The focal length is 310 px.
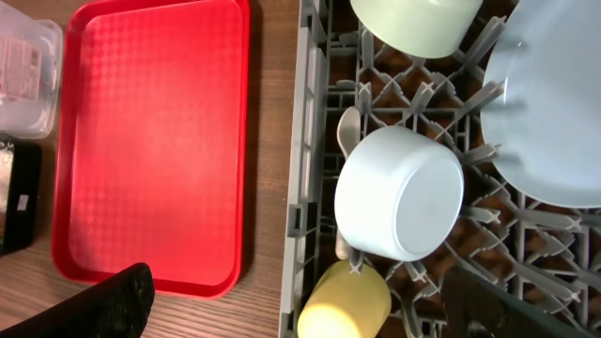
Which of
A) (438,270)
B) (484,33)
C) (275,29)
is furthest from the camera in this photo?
(275,29)

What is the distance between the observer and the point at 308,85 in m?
0.29

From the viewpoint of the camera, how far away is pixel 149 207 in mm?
415

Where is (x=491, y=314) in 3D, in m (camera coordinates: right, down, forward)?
(0.046, 0.035, 0.072)

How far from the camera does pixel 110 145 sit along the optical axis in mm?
437

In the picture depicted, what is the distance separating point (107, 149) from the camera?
438mm

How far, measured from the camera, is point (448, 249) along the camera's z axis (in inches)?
12.41

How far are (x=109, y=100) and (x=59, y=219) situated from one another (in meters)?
0.19

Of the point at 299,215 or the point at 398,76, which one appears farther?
the point at 398,76

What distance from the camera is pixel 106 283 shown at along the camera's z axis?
0.247ft

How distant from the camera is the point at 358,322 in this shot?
238 mm

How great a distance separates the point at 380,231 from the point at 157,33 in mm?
407

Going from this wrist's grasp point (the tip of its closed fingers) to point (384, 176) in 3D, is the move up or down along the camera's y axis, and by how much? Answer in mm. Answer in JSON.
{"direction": "up", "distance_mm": 28}

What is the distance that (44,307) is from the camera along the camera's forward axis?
1.481 ft

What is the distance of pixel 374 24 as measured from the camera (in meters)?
0.26

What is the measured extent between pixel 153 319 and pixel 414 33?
1.494 feet

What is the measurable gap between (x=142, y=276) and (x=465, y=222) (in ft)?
1.03

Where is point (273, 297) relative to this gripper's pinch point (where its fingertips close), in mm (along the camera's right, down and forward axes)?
(-28, 121, 273)

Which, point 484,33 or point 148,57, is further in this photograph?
point 148,57

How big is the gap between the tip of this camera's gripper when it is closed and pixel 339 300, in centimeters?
17.5

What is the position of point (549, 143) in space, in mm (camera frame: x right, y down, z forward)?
(201, -20, 240)

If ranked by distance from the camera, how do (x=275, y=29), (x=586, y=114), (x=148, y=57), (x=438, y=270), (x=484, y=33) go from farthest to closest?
1. (x=148, y=57)
2. (x=275, y=29)
3. (x=438, y=270)
4. (x=484, y=33)
5. (x=586, y=114)

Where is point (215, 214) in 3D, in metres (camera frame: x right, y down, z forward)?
(-0.105, 0.059, 0.390)

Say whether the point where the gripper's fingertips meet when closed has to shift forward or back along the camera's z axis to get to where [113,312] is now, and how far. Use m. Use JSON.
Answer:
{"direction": "back", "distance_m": 0.020}

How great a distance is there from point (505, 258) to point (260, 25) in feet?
1.26

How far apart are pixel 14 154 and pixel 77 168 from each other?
81 millimetres

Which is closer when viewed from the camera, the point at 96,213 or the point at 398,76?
the point at 398,76
